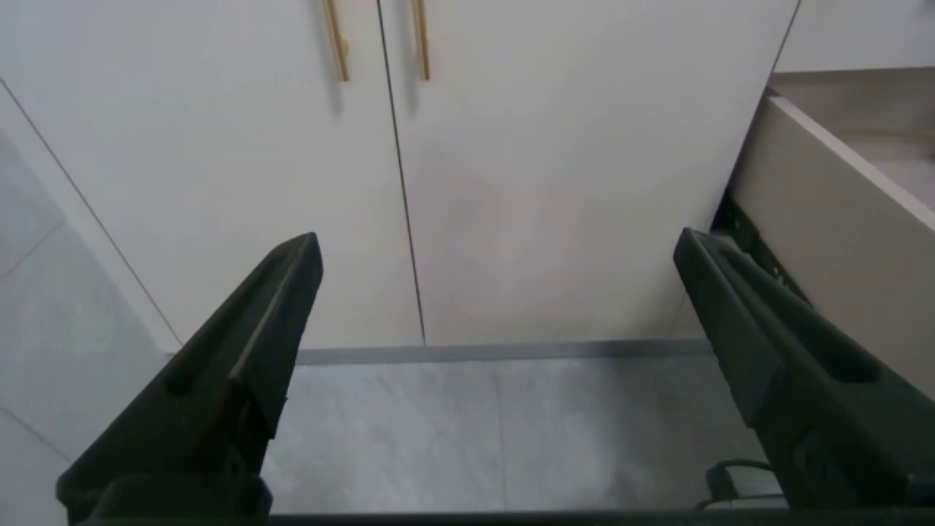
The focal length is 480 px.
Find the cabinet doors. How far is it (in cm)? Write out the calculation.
Location: (585, 161)
Opposite edges: (408, 172), (729, 172)
Size in pixels = 729 - 408 = 321 px
Actual size ~ 38.3 cm
Distance from the camera = focal length * actual size / size in pixels = 480 * 38.3 / 321 = 57.3 cm
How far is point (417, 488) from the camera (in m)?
0.711
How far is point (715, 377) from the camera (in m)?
0.834
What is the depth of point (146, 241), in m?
0.608
